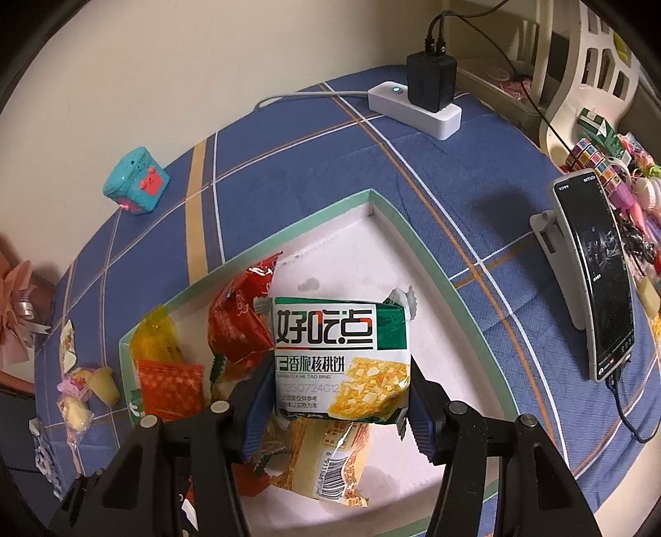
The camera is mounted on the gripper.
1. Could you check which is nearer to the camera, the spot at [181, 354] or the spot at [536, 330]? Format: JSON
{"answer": "spot at [536, 330]"}
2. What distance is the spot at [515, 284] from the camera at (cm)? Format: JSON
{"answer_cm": 16.2}
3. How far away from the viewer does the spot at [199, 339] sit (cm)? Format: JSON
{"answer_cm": 19.9}
